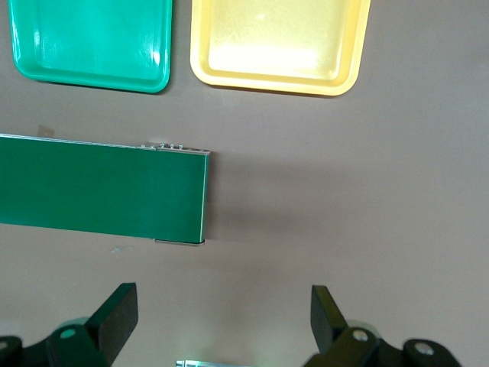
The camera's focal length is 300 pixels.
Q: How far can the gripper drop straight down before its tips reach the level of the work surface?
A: Roughly 37.7 cm
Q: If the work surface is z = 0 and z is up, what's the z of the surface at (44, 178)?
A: Roughly 7.1 cm
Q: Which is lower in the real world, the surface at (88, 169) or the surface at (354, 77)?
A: The surface at (354, 77)
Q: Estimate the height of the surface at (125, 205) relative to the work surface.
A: Roughly 7.0 cm
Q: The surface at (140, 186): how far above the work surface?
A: Roughly 6.8 cm
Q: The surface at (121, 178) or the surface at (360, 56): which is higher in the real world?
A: The surface at (121, 178)
